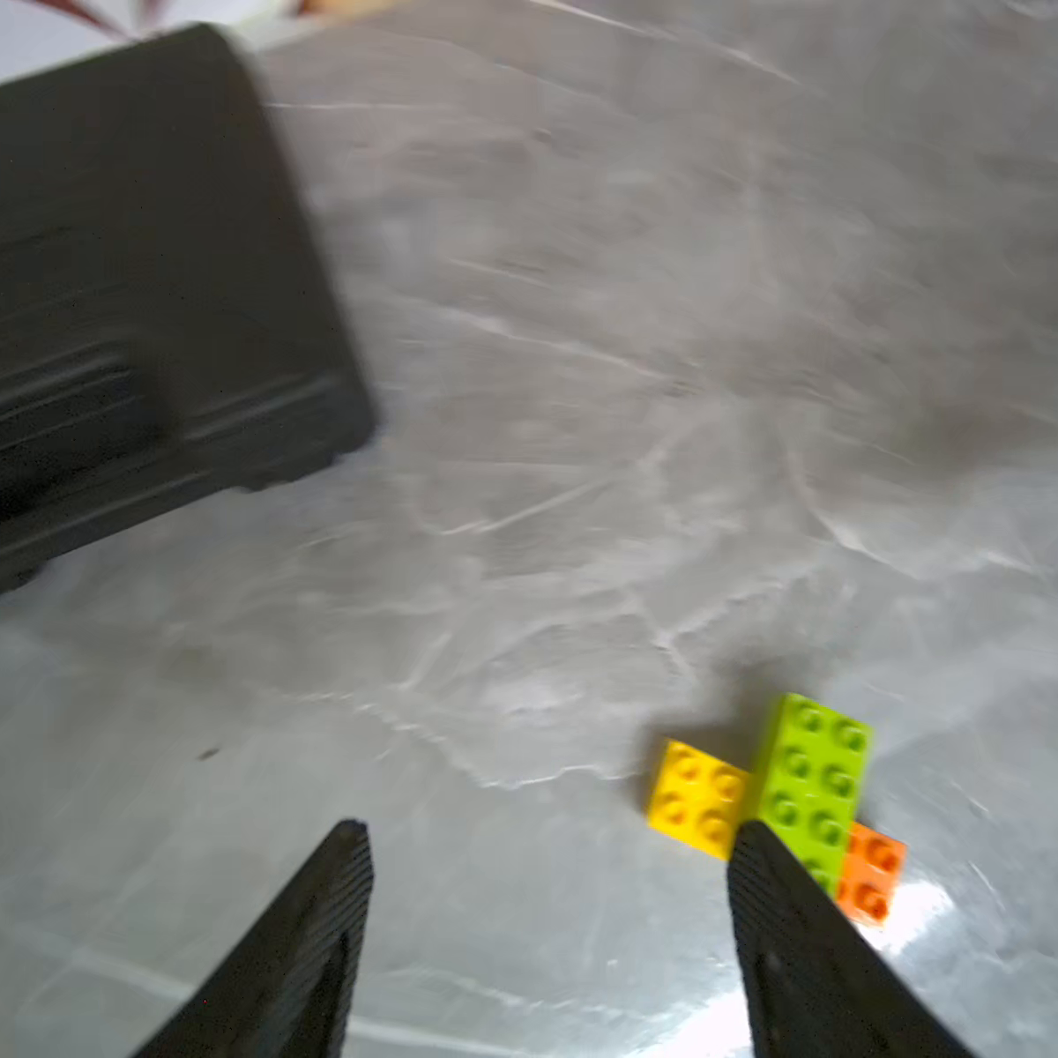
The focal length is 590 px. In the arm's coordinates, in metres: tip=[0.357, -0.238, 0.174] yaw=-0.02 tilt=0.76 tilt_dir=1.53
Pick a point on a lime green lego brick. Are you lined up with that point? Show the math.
Lime green lego brick: pixel (807, 777)
Spot straight below the gripper: (540, 766)
Gap right in the image ≈ 0.097 m
Gap up in the image ≈ 0.000 m
Image right, in the arm's axes = (cos(yaw), sin(yaw)) = (cos(-0.02), sin(-0.02)) = (1.000, -0.020)
Image up, in the arm's axes = (-sin(yaw), cos(yaw)) = (0.020, 1.000)
Move = gap right · image right + gap up · image up = 0.097 · (1.000, -0.020) + 0.000 · (0.020, 1.000) = (0.097, -0.002) m
Target = tip + move = (0.357, -0.238) + (0.097, -0.002) = (0.454, -0.240) m
Distance to move = √(0.097² + (-0.002)²) = 0.097 m
Lined up (within 0.02 m)? 0.097 ≥ 0.02, so no
